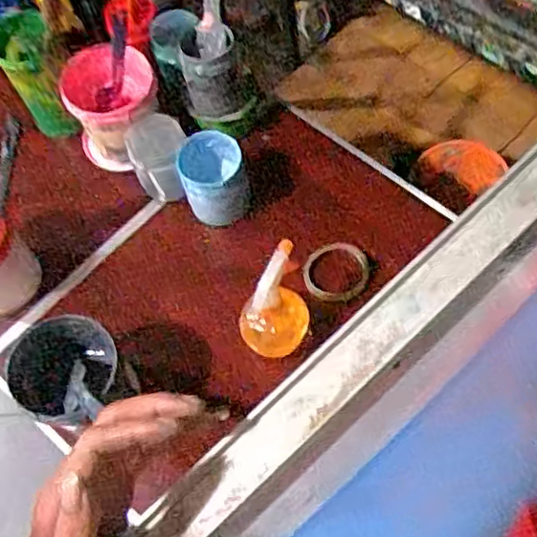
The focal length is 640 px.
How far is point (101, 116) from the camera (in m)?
0.865
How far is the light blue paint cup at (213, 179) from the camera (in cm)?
88.3
